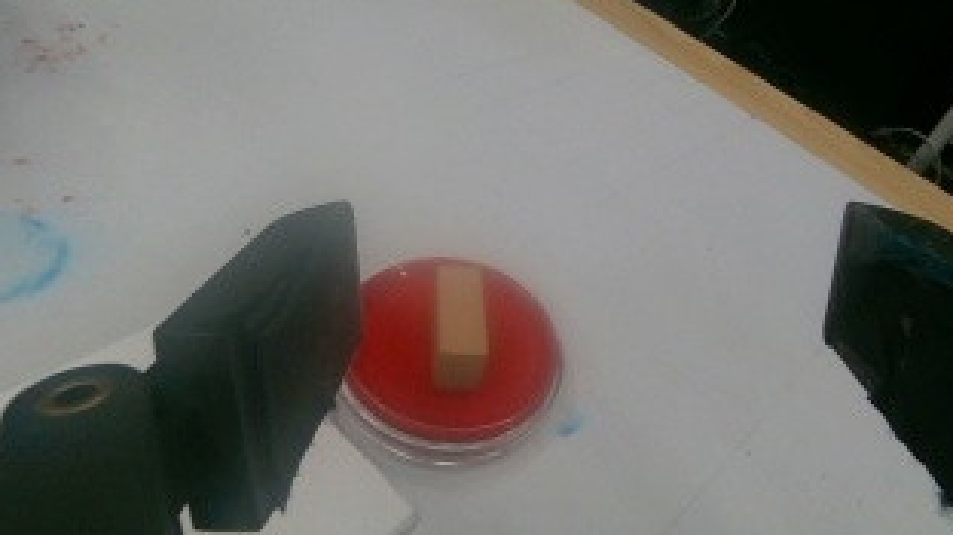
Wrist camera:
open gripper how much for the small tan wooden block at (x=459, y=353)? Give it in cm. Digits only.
1.6
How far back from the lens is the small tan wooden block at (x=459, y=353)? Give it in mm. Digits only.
200
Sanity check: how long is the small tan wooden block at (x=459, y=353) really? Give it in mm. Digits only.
40
